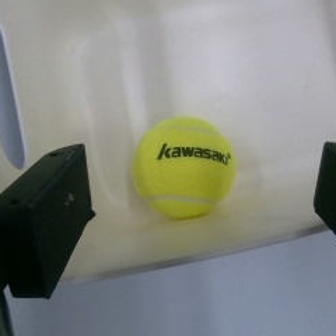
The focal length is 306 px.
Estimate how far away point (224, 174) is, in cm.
18.2
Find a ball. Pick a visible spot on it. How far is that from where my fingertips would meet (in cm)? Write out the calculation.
Where the fingertips would meet: at (205, 185), depth ≈ 11.2 cm
Ball: at (185, 167), depth ≈ 17.6 cm
Ahead = object depth - fingertip depth = 17.6 - 11.2 = 6.4 cm
Right of the fingertips ≈ -0.7 cm
Down from the fingertips ≈ -0.7 cm
Total distance = √(ahead² + right² + down²) = √(6.4² + (-0.7)² + (-0.7)²) = 6.5 cm
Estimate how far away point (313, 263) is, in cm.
24.0
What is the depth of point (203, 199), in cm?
18.1
